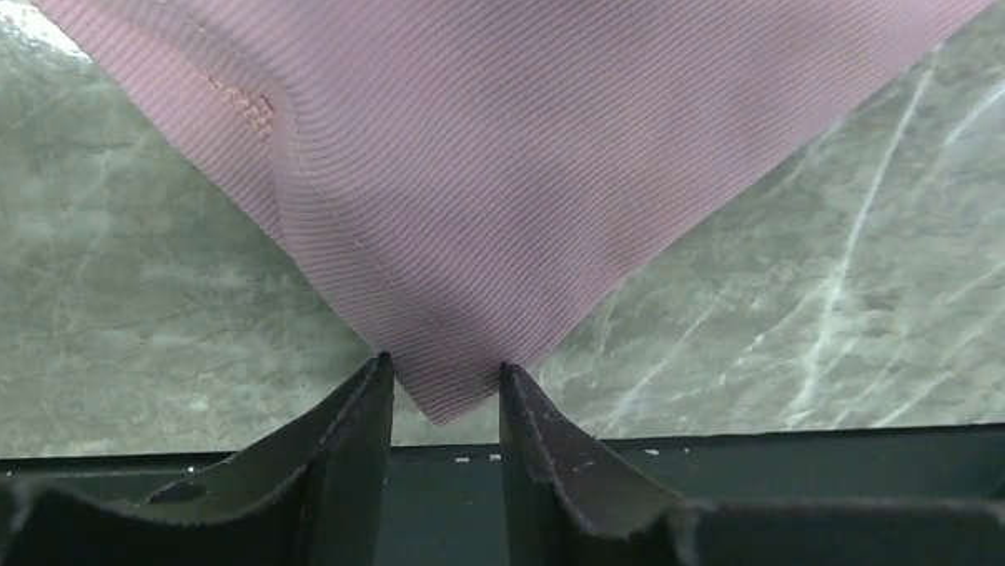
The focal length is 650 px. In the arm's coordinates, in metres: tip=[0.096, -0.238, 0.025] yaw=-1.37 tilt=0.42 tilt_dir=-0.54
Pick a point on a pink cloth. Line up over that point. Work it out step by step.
Pink cloth: pixel (475, 100)
Spot straight below the gripper: (436, 352)
Gap right in the image: about 0.011 m
Gap up in the image: about 0.058 m
Image right, in the arm's axes = (cos(yaw), sin(yaw)) = (cos(-1.37), sin(-1.37)) = (0.199, -0.980)
Image up, in the arm's axes = (-sin(yaw), cos(yaw)) = (0.980, 0.199)
Move = gap right * image right + gap up * image up = 0.011 * (0.199, -0.980) + 0.058 * (0.980, 0.199) = (0.059, 0.001) m
Target = tip + move = (0.096, -0.238) + (0.059, 0.001) = (0.155, -0.237) m
Distance to move = sqrt(0.059^2 + 0.001^2) = 0.059 m
Lined up already (within 0.02 m)? 0.059 >= 0.02, so no
